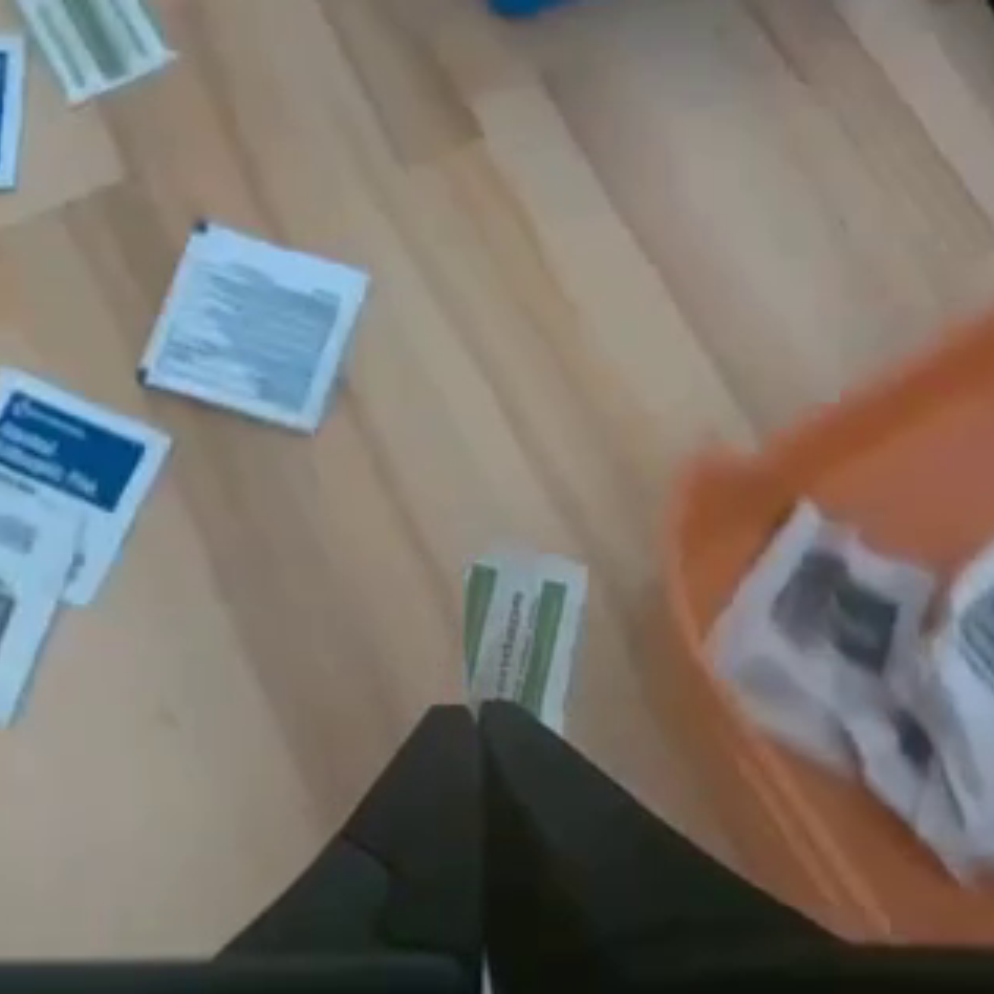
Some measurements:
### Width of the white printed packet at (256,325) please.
The white printed packet at (256,325): about 4.9 cm.

